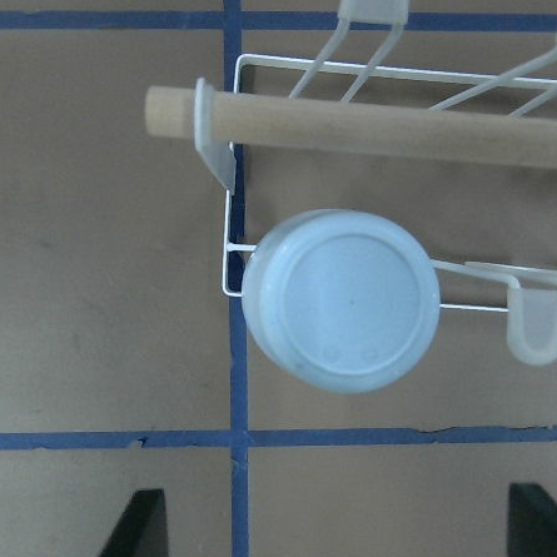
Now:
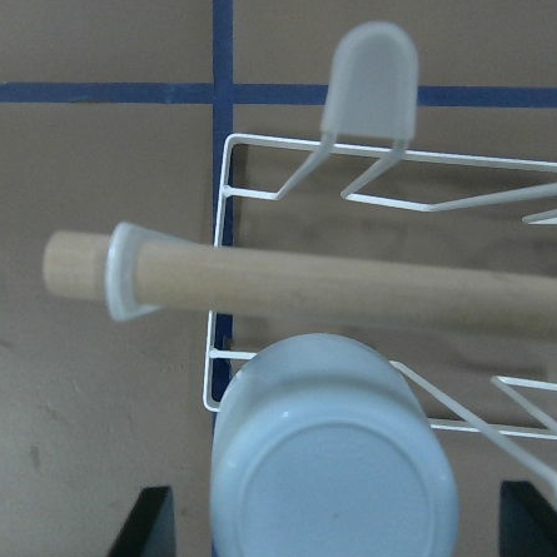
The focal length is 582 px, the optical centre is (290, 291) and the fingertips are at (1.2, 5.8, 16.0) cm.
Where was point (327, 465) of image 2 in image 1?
[346, 265]
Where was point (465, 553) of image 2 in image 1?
[442, 413]
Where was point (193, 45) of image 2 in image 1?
out of view
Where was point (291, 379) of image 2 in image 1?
[315, 215]
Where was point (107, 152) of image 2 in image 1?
[129, 71]
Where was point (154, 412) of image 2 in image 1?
[179, 300]
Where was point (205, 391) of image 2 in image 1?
[224, 279]
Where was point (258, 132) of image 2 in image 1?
[265, 52]
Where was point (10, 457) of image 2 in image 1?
[54, 343]
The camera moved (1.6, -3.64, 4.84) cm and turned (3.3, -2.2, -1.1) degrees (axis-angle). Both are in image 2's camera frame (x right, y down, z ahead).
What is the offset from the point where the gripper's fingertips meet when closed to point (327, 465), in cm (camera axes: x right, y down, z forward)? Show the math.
Same point in image 1: (346, 265)
Lens distortion: small
Corrected for the turn = (346, 265) rotated by (-3.3, 2.2, 1.1) degrees = (369, 300)
Shift in y = 300 − 465 = -165 px
Pixels from centre = 300 − 291 = 9 px
Depth = (focal length × move down − pixels from centre × move ahead) / shift = (582 × (-3.64) − 9 × 4.84) / (-165) = (-2118.48 − 43.56) / (-165) = -2162.04 / (-165) = 13.1 cm
Right of the camera = (x − centre x) × depth / focal length = (327 − 290) × 13.1 / 582 = 0.8 cm
Down from the camera = (y − centre y) × depth / focal length = (465 − 291) × 13.1 / 582 = 3.9 cm
From the fingertips = (right, down, depth) − fingertips = (0.8, 3.9, 13.1) − (1.2, 5.8, 16.0) = (-0.4, -1.9, -2.9) cm
If I closed now, would that point be between the fingertips? no
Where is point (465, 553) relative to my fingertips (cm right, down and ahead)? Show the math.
Same point in image 1: (442, 413)
Lens distortion: small
Corrected for the turn = (442, 413) rotated by (-3.3, 2.2, 1.1) degrees = (466, 453)
Shift in y = 453 − 553 = -100 px
Pixels from centre = 453 − 291 = 162 px
Depth = (focal length × move down − pixels from centre × move ahead) / shift = (582 × (-3.64) − 162 × 4.84) / (-100) = (-2118.48 − 784.08) / (-100) = -2902.56 / (-100) = 29.0 cm
Right of the camera = (x − centre x) × depth / focal length = (465 − 290) × 29.0 / 582 = 8.7 cm
Down from the camera = (y − centre y) × depth / focal length = (553 − 291) × 29.0 / 582 = 13.1 cm
From the fingertips = (right, down, depth) − fingertips = (8.7, 13.1, 29.0) − (1.2, 5.8, 16.0) = (7.5, 7.3, 13.0) cm
If I closed now, would that point be between the fingertips? no
